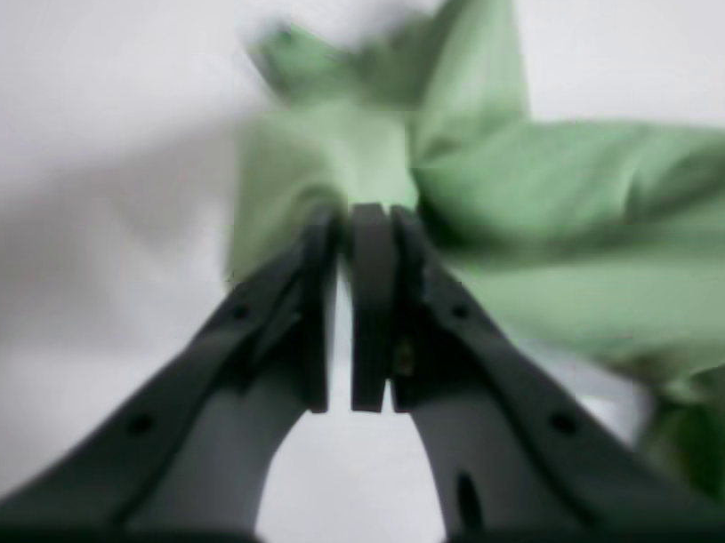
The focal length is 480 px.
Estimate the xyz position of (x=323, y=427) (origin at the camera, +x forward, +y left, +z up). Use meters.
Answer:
(0.226, 0.018, -0.073)

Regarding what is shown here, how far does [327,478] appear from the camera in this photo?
0.724ft

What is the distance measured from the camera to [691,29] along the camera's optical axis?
331mm

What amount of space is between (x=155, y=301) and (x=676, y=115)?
328 millimetres

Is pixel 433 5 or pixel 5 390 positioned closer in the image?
pixel 5 390

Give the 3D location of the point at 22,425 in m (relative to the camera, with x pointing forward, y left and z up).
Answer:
(0.203, 0.144, -0.065)

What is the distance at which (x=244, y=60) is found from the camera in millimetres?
257

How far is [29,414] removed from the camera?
0.670 ft

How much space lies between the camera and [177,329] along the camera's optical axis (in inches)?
8.77

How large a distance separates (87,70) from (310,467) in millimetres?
223

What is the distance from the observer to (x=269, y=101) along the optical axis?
25.5cm

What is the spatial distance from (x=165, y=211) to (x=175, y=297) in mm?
43

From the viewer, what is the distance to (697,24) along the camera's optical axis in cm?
33.4

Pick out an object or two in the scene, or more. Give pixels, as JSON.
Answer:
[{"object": "fabric", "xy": [349, 162]}]

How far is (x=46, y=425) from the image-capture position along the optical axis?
20.4 centimetres

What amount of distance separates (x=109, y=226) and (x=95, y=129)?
5.0 cm

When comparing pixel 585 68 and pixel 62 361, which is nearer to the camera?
pixel 62 361

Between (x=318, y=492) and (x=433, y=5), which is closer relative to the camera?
(x=318, y=492)
